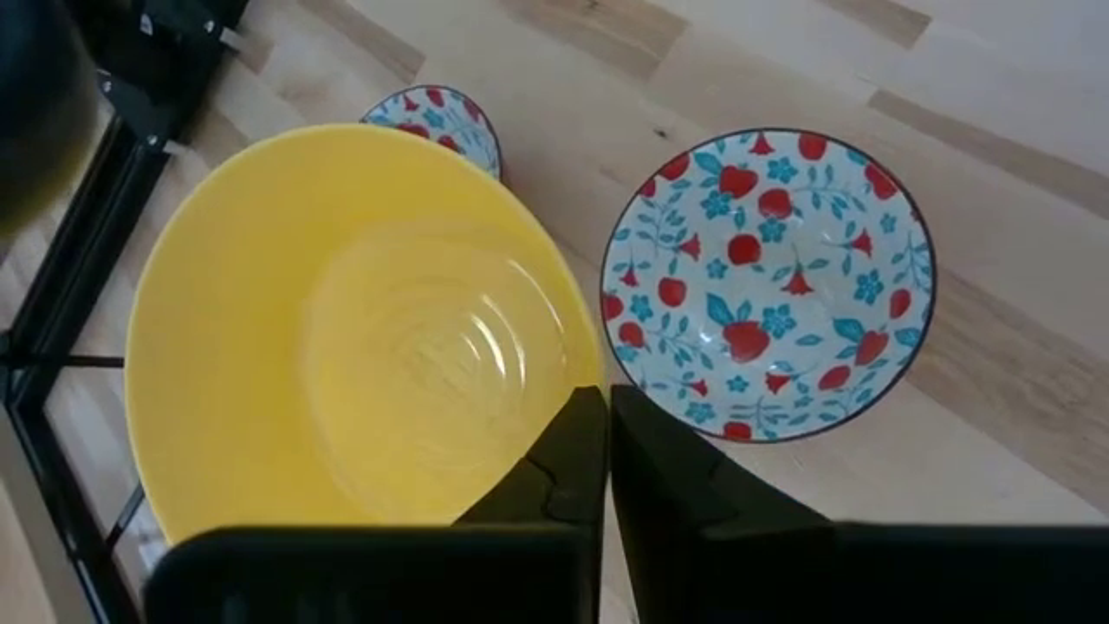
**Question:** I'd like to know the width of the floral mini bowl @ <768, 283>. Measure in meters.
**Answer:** 0.120 m.

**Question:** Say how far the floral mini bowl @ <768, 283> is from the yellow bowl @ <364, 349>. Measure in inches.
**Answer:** 7.0 in.

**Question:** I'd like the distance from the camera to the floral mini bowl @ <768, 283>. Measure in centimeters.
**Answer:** 25.3 cm.

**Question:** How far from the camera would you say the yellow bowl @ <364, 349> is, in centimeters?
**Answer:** 16.2 cm.

